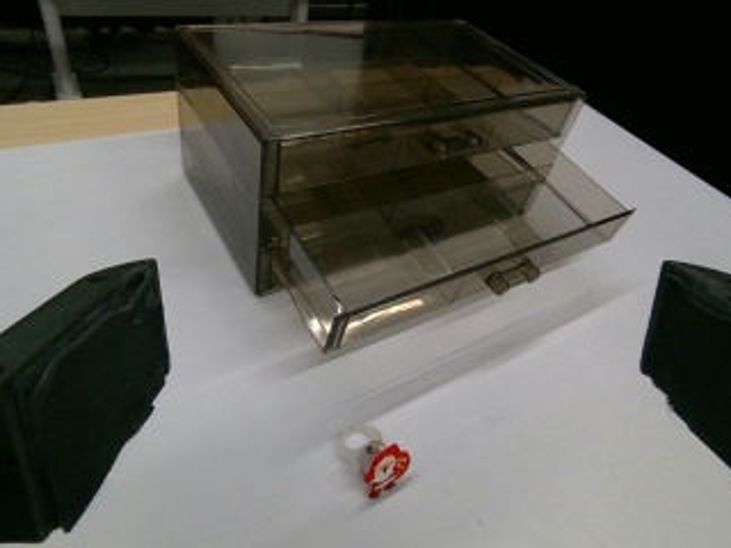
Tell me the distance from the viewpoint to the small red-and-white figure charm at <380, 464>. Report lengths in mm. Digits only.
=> 211
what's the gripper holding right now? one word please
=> nothing
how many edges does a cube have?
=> twelve edges
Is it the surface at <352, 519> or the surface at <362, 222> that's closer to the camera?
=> surface at <352, 519>
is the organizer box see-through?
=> yes, it's made of a tinted see-through material.
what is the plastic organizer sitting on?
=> the organizer is sitting on a white surface.
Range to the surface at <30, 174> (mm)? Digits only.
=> 329
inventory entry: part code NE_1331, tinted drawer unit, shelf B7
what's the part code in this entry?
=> the part code is NE_1331.
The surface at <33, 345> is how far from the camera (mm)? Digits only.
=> 62
